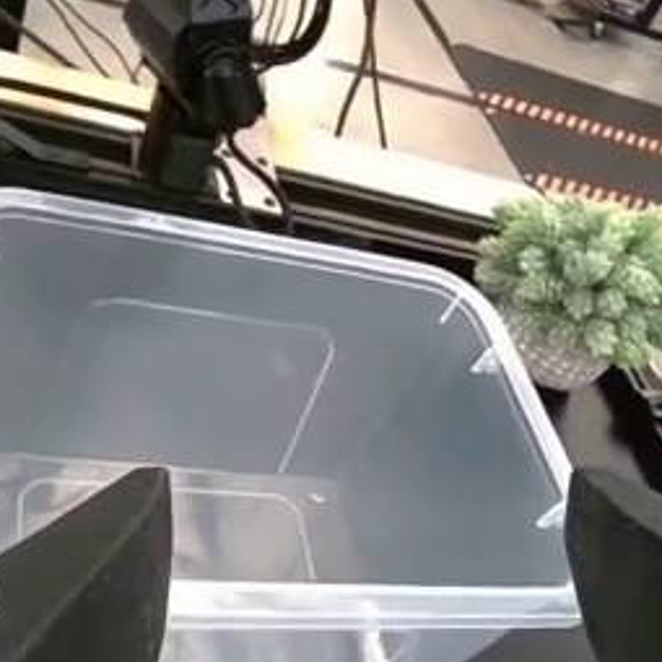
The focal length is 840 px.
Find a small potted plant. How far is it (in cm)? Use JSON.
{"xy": [588, 281], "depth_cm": 55.6}
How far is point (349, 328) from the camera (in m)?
0.409
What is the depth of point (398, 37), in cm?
348.7
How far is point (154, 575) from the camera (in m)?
0.098
